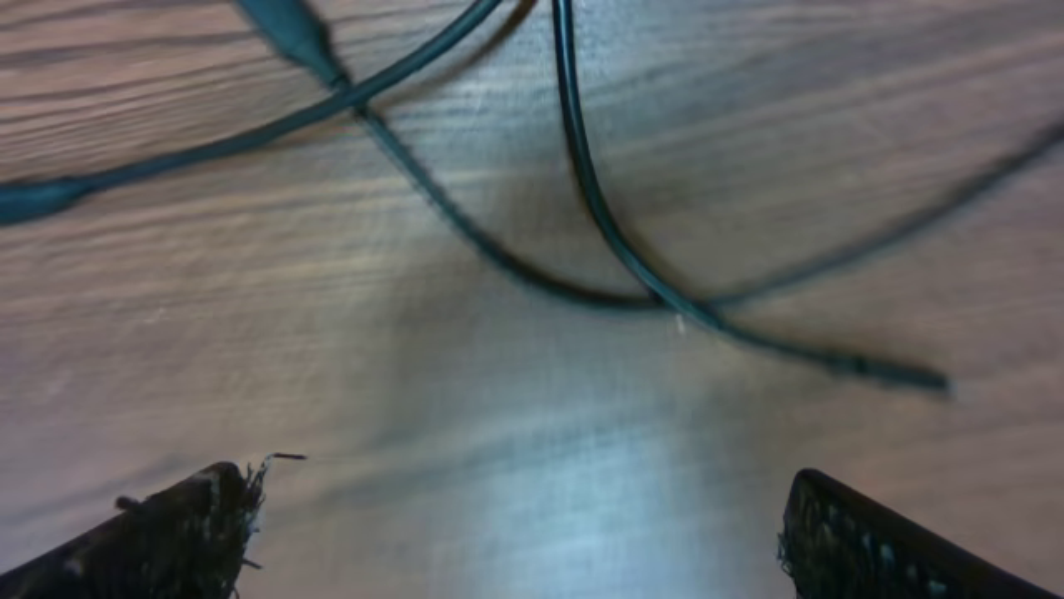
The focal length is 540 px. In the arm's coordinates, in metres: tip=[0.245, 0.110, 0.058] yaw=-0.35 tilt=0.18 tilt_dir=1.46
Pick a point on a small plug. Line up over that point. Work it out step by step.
Small plug: pixel (30, 200)
Going straight down, the gripper lands at: (537, 359)
Offset right in the picture ≈ -0.146 m
Offset up in the picture ≈ 0.046 m
Picture right, in the arm's axes = (cos(yaw), sin(yaw)) = (cos(-0.35), sin(-0.35)) = (0.939, -0.343)
Picture up, in the arm's axes = (-sin(yaw), cos(yaw)) = (0.343, 0.939)
Move = offset right * picture right + offset up * picture up = -0.146 * (0.939, -0.343) + 0.046 * (0.343, 0.939) = (-0.121, 0.093) m
New position = tip + move = (0.245, 0.110) + (-0.121, 0.093) = (0.124, 0.203) m
Length of the move = sqrt((-0.121)^2 + 0.093^2) = 0.153 m
Lined up before moving (within 0.02 m)? 0.153 >= 0.02, so no
